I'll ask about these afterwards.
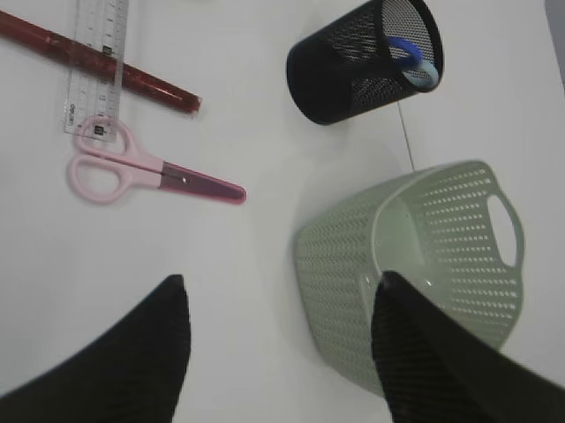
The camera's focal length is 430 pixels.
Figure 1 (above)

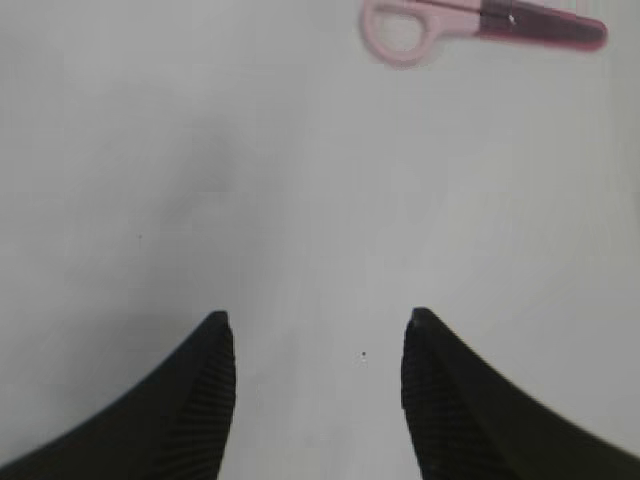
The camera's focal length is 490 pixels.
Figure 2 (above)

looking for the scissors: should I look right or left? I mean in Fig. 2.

right

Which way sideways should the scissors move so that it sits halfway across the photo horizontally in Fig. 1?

right

